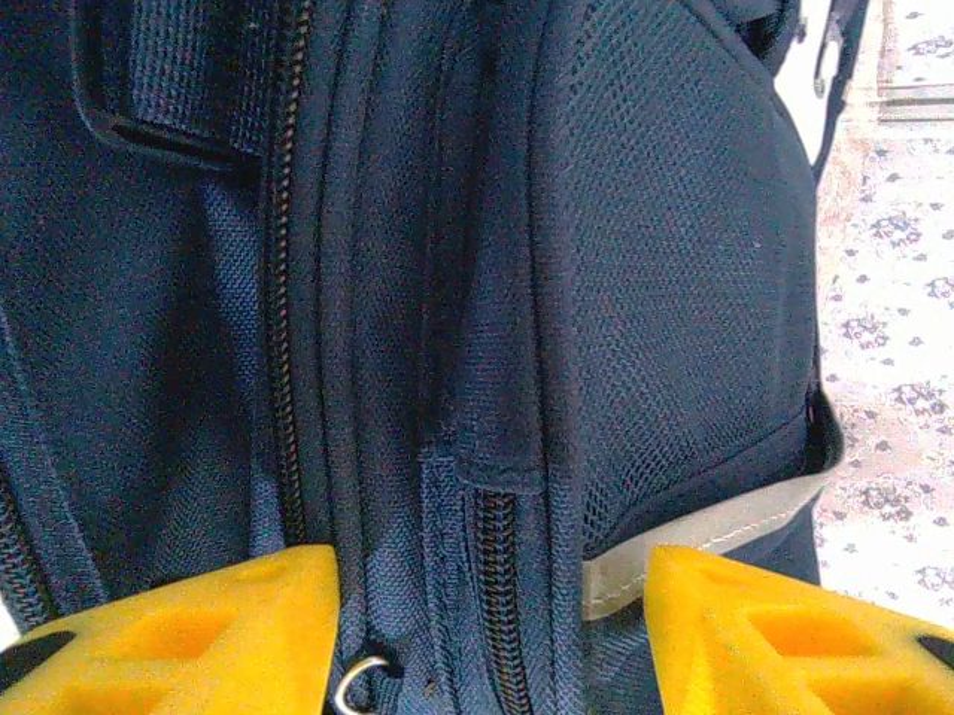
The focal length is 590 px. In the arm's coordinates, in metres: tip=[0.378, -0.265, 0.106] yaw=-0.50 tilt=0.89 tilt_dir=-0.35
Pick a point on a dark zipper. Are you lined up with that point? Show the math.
Dark zipper: pixel (500, 598)
Spot straight below the gripper: (485, 574)
Error right in the picture ≈ -0.006 m (measured parallel to the ground, though from here the point appears right of the landing spot)
Error up in the picture ≈ 0.003 m
Picture right, in the arm's axes = (cos(yaw), sin(yaw)) = (cos(-0.50), sin(-0.50)) = (0.878, -0.479)
Picture up, in the arm's axes = (-sin(yaw), cos(yaw)) = (0.479, 0.878)
Move = error right × picture right + error up × picture up = -0.006 × (0.878, -0.479) + 0.003 × (0.479, 0.878) = (-0.004, 0.006) m
New position = tip + move = (0.378, -0.265) + (-0.004, 0.006) = (0.374, -0.259) m
Distance to move = √((-0.004)² + 0.006²) = 0.007 m
Lined up (within 0.02 m)? 0.007 < 0.02, so yes
